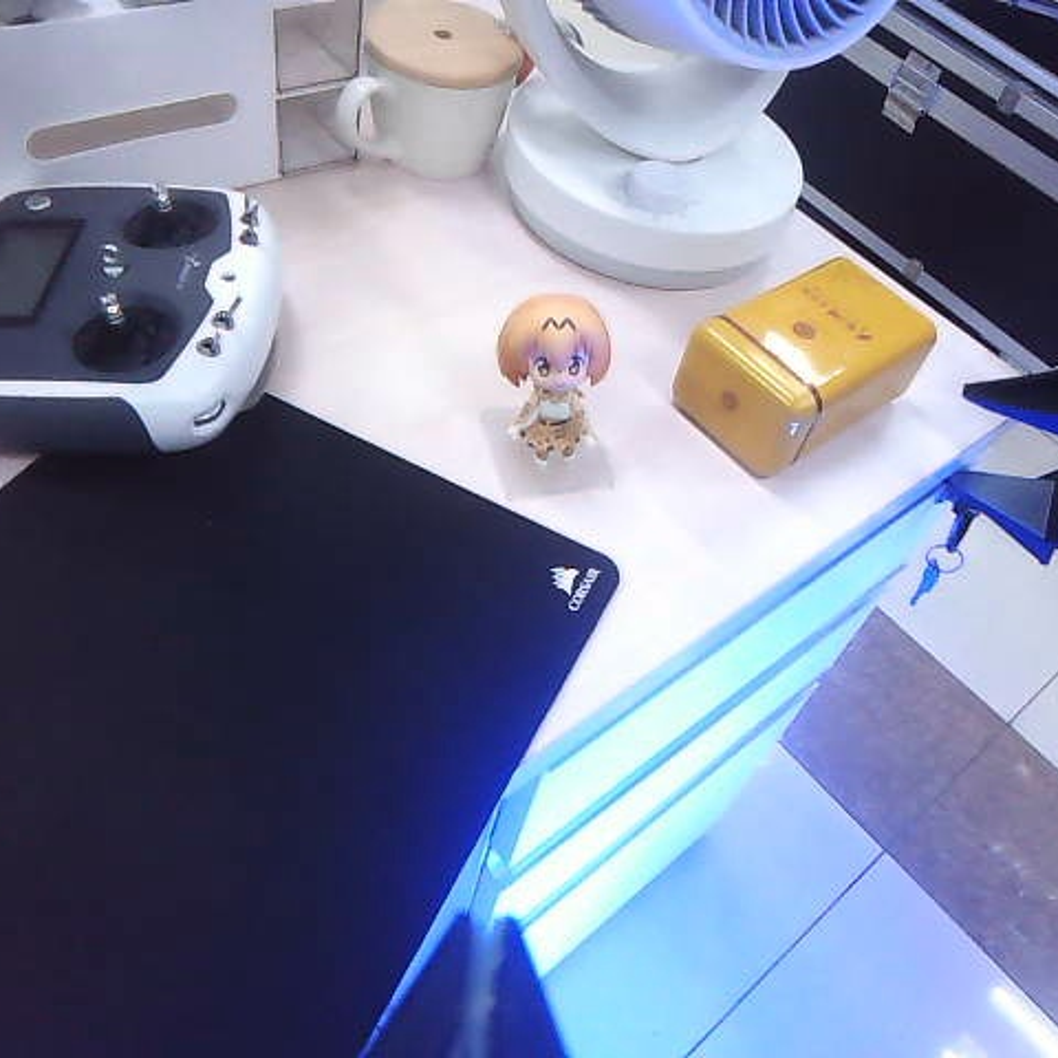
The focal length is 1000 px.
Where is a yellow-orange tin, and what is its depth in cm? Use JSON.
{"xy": [776, 373], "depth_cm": 53.4}
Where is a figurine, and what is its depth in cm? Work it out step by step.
Pixel: (552, 342)
Opposite edges: (554, 294), (554, 450)
Apparent size = 450 − 294 = 156 px
Real size ≈ 7.9 cm
Distance from the camera = focal length × real size / apparent size = 1000 × 7.9 / 156 = 50.6 cm
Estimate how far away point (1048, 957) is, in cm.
121.0
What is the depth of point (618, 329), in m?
0.627
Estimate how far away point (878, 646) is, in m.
1.453
